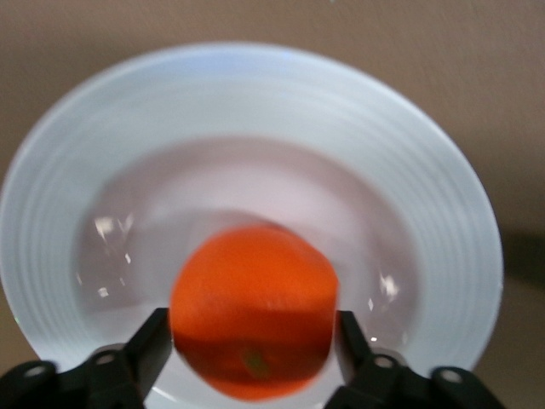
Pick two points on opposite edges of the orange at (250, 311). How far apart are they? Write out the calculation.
True size ≈ 7.1 cm
Edge pixels: (171, 297), (335, 327)
Apparent size = √((335 - 171)² + (327 - 297)²) = 167 px
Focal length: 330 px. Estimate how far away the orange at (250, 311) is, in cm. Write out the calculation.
Depth = focal length × true size / apparent size = 330 × 7.1 / 167 = 14.0 cm
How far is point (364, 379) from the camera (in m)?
0.098
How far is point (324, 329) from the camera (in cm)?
13.8
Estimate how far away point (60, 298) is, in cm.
16.0
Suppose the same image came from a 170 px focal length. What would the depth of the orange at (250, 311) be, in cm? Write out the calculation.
Depth = focal length × true size / apparent size = 170 × 7.1 / 167 = 7.2 cm
